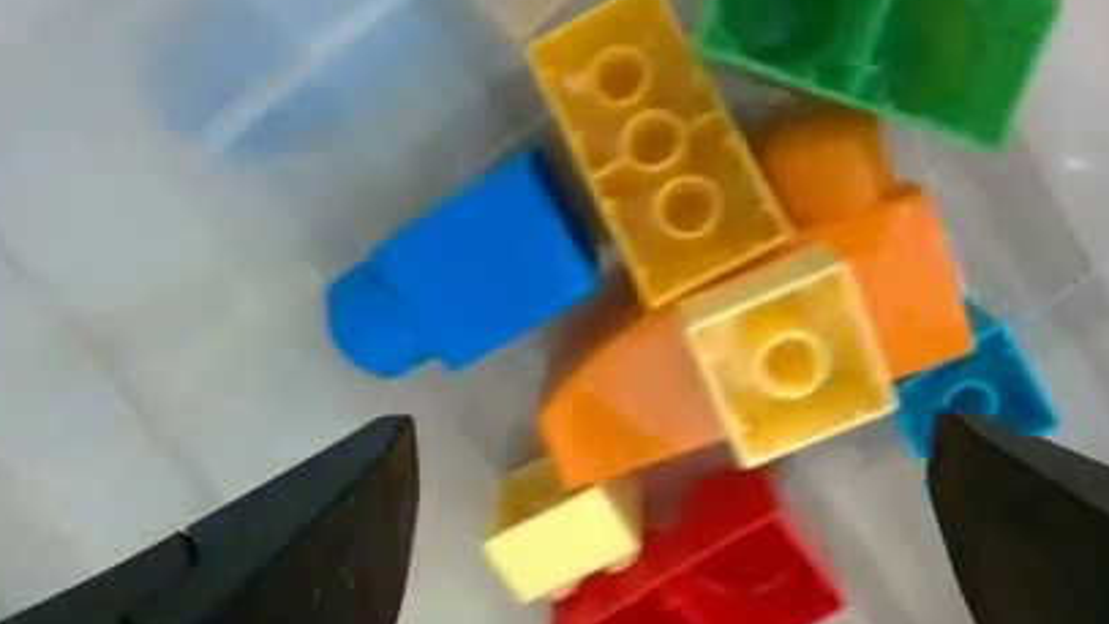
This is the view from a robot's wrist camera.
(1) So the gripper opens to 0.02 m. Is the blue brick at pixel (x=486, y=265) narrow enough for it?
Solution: no
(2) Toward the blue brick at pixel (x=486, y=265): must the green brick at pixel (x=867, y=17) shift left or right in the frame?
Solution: left
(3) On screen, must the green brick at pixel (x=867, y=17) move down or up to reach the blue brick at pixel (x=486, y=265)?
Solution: down
